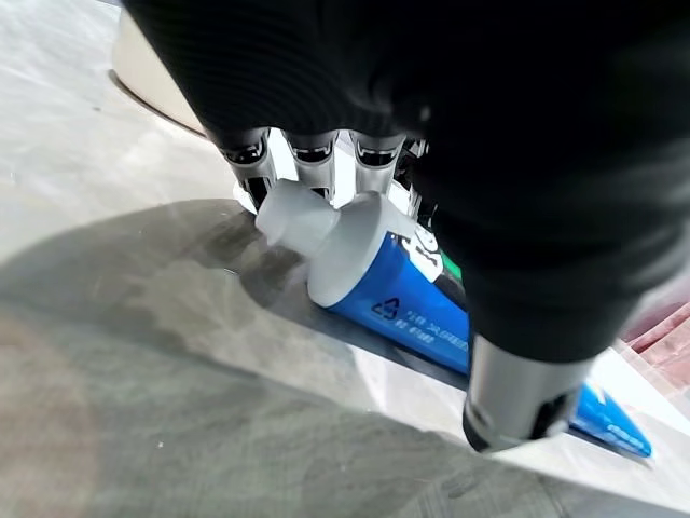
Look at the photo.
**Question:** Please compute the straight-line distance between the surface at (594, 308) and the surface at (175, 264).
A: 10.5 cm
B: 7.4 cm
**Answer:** A

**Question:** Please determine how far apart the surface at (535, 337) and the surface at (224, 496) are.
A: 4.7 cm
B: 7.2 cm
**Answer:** B

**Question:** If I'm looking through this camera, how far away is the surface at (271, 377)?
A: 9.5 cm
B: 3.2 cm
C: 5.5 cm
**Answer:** A

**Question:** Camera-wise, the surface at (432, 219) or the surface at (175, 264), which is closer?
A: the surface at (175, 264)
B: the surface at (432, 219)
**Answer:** B

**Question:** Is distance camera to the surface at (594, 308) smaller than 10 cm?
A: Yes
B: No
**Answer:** A

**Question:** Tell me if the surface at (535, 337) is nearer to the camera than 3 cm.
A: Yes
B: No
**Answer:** B

